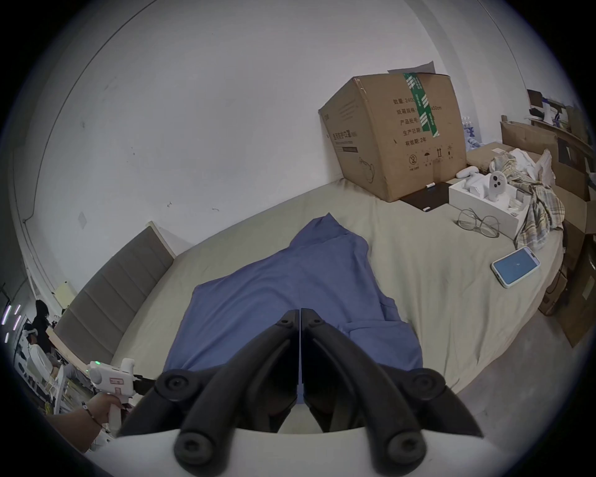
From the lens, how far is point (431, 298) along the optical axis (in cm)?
26.0

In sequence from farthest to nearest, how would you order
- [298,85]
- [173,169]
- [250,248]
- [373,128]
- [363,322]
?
[173,169] → [298,85] → [250,248] → [373,128] → [363,322]

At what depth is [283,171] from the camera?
113.9 centimetres

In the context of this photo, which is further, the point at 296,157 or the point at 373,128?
the point at 296,157

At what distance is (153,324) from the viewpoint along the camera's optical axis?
0.55 metres

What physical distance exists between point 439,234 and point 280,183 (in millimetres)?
1015

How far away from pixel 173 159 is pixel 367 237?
1.35 metres

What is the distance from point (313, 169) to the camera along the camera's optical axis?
1.15m

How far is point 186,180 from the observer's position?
107.9 cm

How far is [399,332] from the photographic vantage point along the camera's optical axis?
0.752 feet

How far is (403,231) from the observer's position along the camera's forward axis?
44.8 cm

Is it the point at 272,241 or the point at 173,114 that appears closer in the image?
the point at 272,241

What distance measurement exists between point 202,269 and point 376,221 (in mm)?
822

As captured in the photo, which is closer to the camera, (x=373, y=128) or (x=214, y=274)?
(x=373, y=128)

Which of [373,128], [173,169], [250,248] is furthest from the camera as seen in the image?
[173,169]

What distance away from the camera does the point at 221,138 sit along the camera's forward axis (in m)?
0.98

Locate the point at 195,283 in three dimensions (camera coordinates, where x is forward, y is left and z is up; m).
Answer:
(0.708, 0.471, -0.204)

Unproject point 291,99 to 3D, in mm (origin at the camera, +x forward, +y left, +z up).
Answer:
(912, 44, 900)

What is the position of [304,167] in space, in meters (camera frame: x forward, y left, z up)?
(1.138, -0.043, 0.487)

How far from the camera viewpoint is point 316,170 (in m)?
1.15

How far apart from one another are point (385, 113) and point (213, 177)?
3.610ft

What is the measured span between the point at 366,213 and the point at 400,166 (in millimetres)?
254

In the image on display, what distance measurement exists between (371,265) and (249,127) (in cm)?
109.4
